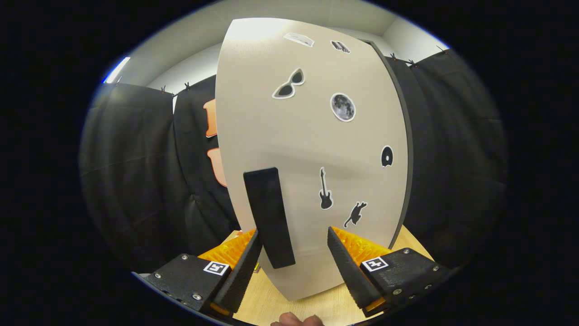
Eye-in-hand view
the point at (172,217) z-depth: 778 mm
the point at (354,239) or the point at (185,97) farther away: the point at (185,97)
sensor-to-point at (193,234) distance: 843 mm
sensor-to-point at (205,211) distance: 940 mm
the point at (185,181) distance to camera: 905 mm
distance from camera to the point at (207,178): 939 mm
